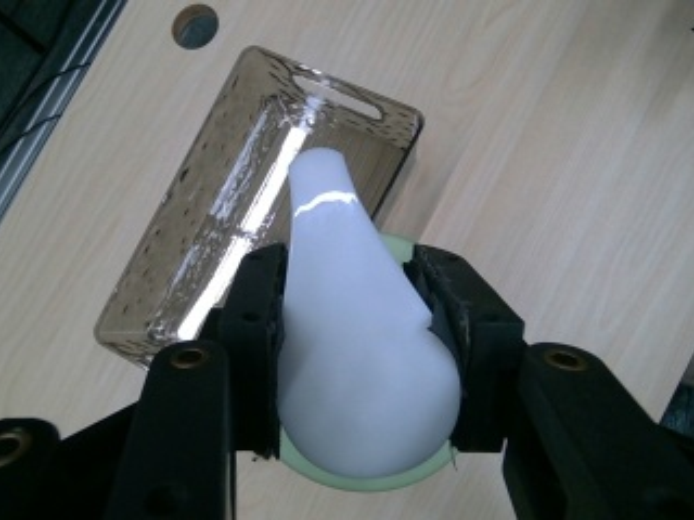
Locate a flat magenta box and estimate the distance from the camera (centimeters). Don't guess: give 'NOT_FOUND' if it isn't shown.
NOT_FOUND
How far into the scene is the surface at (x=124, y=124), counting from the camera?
About 45.0 centimeters.
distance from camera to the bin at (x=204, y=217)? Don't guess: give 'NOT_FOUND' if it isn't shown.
About 42.8 centimeters.
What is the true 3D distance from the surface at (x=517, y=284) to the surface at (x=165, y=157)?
About 33.9 centimeters.
